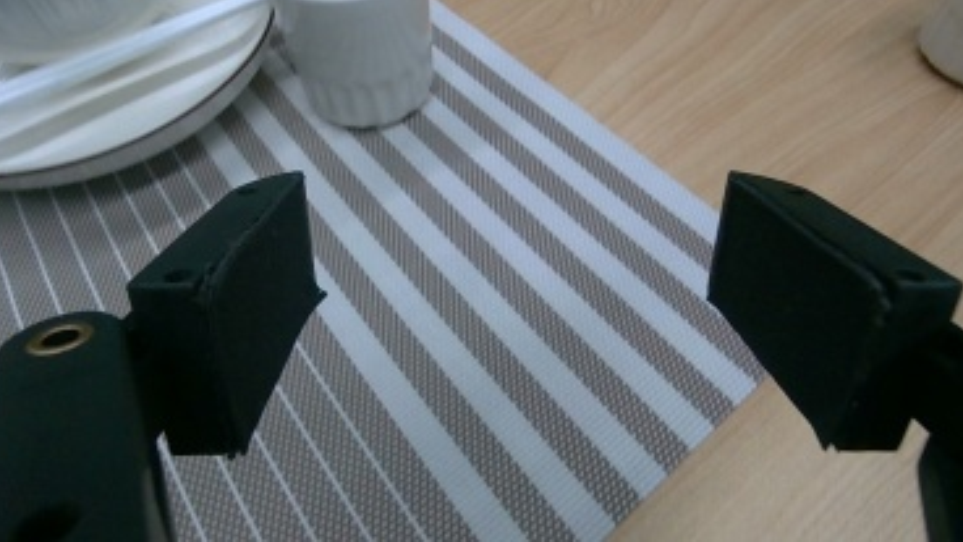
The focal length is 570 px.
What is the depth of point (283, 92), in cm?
27.9
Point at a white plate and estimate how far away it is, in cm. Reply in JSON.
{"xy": [121, 111], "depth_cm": 25.2}
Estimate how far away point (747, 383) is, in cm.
19.1
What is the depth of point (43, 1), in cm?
21.9
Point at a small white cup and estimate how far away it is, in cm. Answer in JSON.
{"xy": [351, 19], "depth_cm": 21.4}
